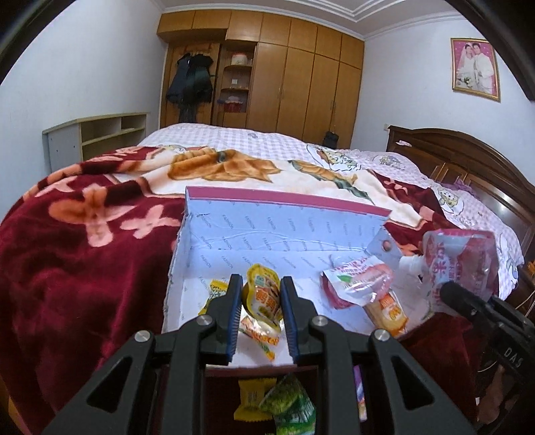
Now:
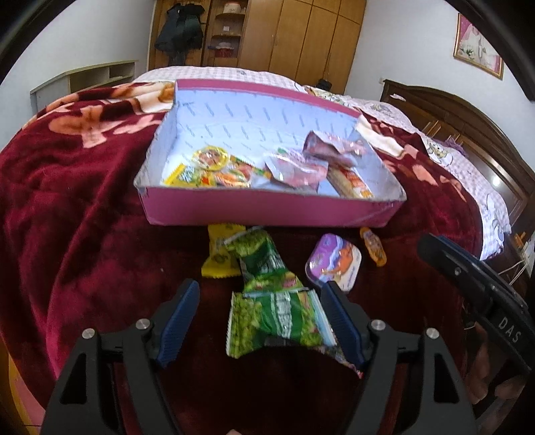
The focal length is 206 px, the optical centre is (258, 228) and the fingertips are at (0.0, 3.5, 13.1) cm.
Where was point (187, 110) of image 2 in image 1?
[201, 221]
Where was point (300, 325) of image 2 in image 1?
out of view
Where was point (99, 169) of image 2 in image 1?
[110, 292]
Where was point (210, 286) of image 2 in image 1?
[242, 429]
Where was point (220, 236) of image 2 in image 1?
[251, 391]
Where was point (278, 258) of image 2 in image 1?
[308, 408]
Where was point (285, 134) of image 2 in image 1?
[310, 242]
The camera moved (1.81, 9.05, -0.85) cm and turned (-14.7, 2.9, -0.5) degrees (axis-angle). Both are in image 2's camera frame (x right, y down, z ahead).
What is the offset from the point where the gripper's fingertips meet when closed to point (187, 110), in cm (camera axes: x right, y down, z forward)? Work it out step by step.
In image 1: (201, 221)
Lens distortion: too large to triangulate
Depth ≈ 23.0 cm
Right of the camera ≈ -9.6 cm
Down from the camera ≈ -15.8 cm
From the fingertips = (right, down, depth) - fingertips = (-9.6, -15.8, 23.0) - (0.0, 3.5, 13.1) = (-9.6, -19.3, 9.9) cm
Between the fingers? no
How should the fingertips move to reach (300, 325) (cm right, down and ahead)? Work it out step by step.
In image 1: out of view, so can't triangulate
Depth ≈ 11.9 cm
Right of the camera ≈ 2.7 cm
Down from the camera ≈ 6.2 cm
From the fingertips = (right, down, depth) - fingertips = (2.7, 6.2, 11.9) - (0.0, 3.5, 13.1) = (2.7, 2.7, -1.2) cm
Between the fingers? no
